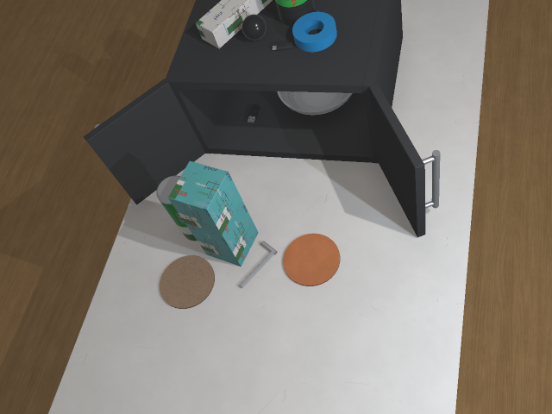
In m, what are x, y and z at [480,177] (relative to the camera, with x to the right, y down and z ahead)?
(0.597, -0.087, 1.794)

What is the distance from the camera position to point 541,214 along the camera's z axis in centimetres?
169.6

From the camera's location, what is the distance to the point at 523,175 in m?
1.768

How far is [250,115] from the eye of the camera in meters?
1.161

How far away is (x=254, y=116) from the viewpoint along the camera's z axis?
1.160 m

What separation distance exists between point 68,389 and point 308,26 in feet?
2.276

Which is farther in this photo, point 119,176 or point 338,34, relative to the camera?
point 119,176

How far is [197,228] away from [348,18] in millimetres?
414

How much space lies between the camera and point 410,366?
0.886 metres

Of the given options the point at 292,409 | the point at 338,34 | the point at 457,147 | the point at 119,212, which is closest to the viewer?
the point at 292,409

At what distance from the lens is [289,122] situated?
1142 millimetres

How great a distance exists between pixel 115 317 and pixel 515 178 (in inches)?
48.70

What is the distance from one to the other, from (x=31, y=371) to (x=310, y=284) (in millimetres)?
1158

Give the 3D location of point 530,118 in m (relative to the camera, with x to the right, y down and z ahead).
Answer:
(0.770, -0.267, 1.860)

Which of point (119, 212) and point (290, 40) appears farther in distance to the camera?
point (119, 212)

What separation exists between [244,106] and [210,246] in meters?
0.320

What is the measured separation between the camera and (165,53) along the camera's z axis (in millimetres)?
2351

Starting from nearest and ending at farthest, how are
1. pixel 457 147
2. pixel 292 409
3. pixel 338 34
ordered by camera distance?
pixel 292 409, pixel 338 34, pixel 457 147

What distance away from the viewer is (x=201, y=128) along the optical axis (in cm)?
111.7

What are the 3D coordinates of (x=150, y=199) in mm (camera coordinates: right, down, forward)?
(-232, -14, 1141)

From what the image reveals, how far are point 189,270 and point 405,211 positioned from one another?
373 mm

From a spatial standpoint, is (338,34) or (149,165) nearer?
(338,34)

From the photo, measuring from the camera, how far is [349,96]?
1098 millimetres
